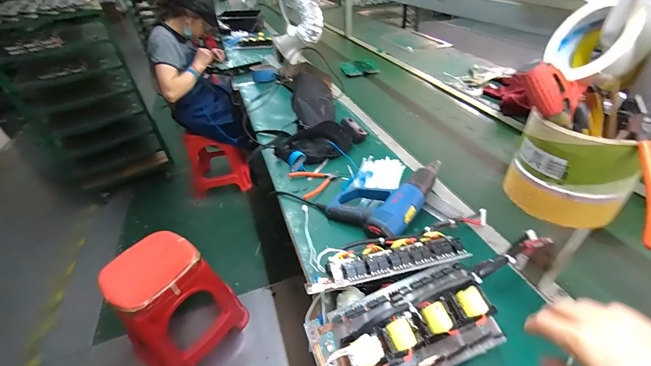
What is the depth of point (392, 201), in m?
0.70
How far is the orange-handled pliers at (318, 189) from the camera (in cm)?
87.9
